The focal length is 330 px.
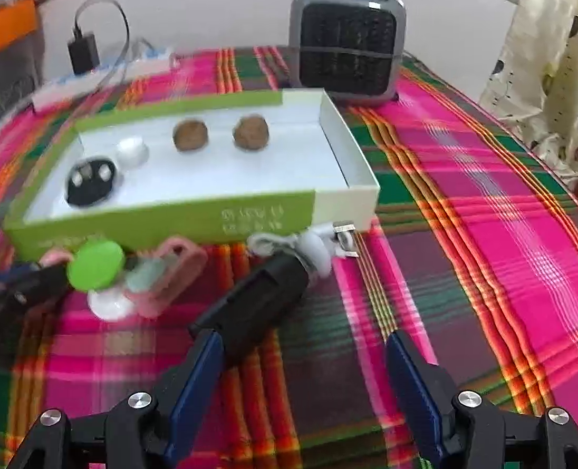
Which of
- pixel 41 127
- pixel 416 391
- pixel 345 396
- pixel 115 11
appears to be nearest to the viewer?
pixel 416 391

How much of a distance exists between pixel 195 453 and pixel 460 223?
214 mm

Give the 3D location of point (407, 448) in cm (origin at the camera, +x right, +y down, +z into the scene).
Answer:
(5.0, 9.1, 11.0)

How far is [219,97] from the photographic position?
0.853ft

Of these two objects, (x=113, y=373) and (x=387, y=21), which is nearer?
(x=113, y=373)

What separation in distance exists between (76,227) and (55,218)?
0.58 inches

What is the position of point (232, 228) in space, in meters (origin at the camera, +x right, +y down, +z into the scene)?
(-0.031, -0.003, 0.179)

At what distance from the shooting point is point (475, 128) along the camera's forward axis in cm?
32.6

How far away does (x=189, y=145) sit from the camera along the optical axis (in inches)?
9.76

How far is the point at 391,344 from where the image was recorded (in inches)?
4.11

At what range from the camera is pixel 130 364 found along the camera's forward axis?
0.444 ft

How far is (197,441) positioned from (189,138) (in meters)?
0.21

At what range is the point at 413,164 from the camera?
0.836 feet

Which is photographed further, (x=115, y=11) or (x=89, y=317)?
(x=115, y=11)

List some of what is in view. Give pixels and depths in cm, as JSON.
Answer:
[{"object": "black cylinder", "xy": [256, 303], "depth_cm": 14.4}, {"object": "plaid tablecloth", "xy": [487, 243], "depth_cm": 19.5}]

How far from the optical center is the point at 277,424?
0.394ft

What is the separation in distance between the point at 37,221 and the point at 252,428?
164 millimetres

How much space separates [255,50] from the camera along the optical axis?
503 mm
